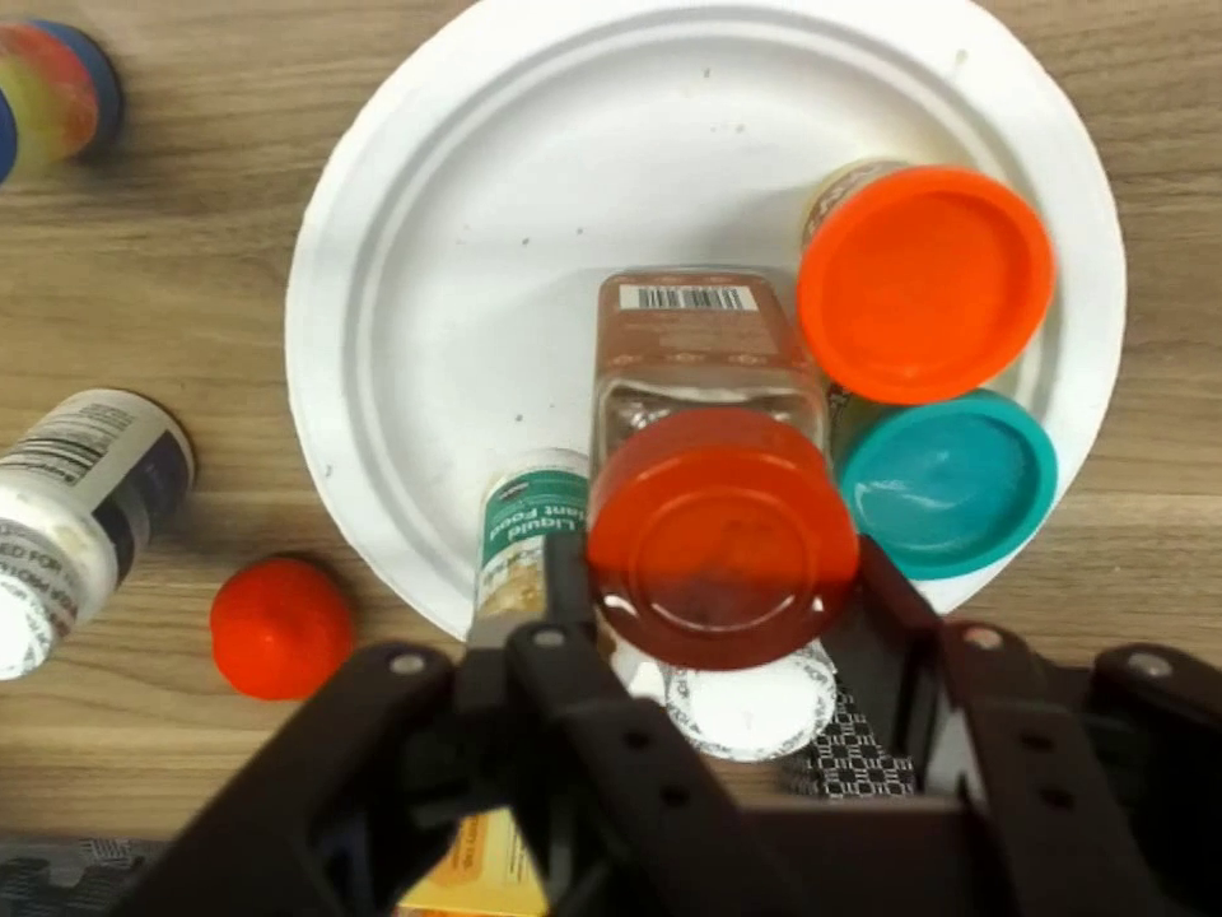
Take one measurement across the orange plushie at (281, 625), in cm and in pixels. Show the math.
True span ≈ 4.7 cm
Edges: (226, 681), (335, 572)
Apparent span = √((335 − 226)² + (681 − 572)²) = 154 px
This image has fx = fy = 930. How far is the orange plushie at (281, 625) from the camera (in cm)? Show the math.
Depth = focal length × true span / apparent span = 930 × 4.7 / 154 = 28.4 cm
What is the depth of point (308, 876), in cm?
8.5
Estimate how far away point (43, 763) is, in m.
0.371
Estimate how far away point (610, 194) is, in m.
0.243
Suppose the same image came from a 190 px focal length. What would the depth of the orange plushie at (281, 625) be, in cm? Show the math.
Depth = focal length × true span / apparent span = 190 × 4.7 / 154 = 5.8 cm
